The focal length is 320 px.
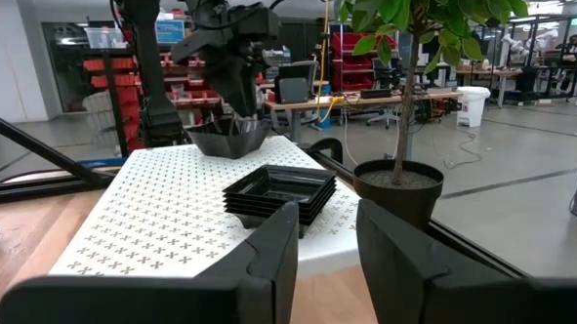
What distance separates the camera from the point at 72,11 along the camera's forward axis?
451.7 cm

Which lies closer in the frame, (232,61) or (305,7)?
(232,61)

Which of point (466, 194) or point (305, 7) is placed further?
point (305, 7)

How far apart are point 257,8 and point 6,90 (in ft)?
17.985

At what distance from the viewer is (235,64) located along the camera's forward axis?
0.403 m

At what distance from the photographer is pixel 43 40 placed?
445.7 centimetres

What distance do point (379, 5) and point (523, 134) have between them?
4.668 m

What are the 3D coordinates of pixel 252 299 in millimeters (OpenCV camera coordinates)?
(-5, 19, 44)

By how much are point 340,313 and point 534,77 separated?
634.9cm

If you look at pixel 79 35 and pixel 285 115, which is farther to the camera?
pixel 79 35

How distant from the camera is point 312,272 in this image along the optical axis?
0.192 meters

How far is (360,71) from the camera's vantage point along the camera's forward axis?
4.726 meters

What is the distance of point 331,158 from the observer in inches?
32.87

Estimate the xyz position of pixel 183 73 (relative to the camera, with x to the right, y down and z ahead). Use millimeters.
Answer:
(-717, -601, 2160)

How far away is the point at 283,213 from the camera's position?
0.306ft

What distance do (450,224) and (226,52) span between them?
201.6 centimetres

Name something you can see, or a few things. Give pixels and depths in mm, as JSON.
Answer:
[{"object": "plate", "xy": [228, 141], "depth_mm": 370}]

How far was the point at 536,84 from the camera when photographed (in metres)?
5.089
